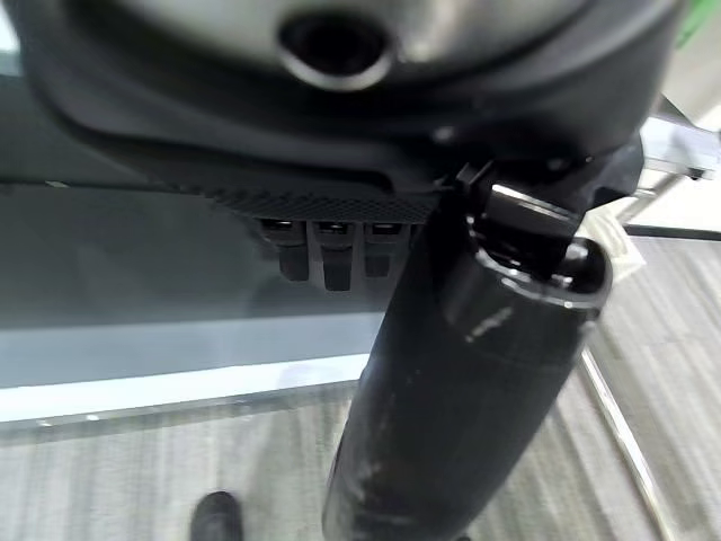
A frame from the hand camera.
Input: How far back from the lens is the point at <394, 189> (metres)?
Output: 0.061 m.
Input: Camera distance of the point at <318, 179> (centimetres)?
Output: 5.9 cm.
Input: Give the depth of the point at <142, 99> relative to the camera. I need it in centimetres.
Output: 4.5 cm.
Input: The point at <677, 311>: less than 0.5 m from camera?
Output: Nope.
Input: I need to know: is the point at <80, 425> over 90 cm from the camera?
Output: Nope.
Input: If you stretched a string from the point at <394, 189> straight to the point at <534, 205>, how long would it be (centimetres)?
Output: 2.3 cm.
